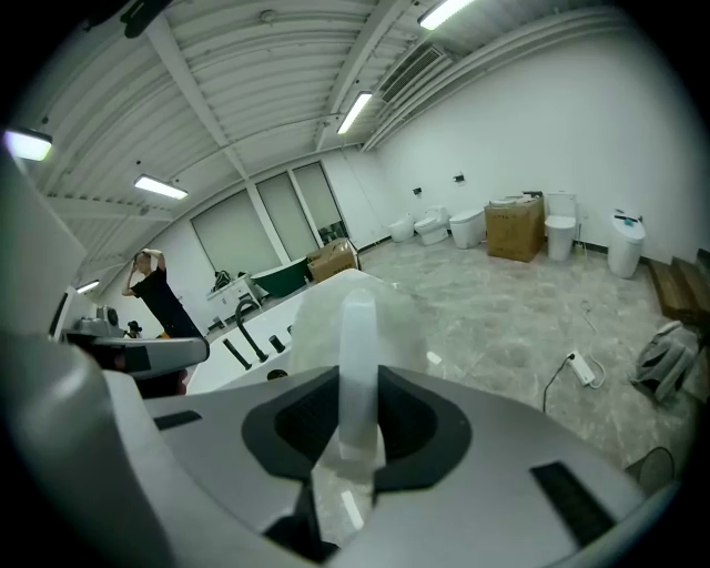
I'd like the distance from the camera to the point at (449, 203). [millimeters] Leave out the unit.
2885

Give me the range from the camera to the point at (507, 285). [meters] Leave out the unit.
1.292

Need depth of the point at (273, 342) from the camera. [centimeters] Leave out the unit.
71.1

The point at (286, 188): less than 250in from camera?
Yes

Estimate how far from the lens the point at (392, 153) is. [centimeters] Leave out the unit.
345.2

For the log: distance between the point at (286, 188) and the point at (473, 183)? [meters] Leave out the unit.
3.890

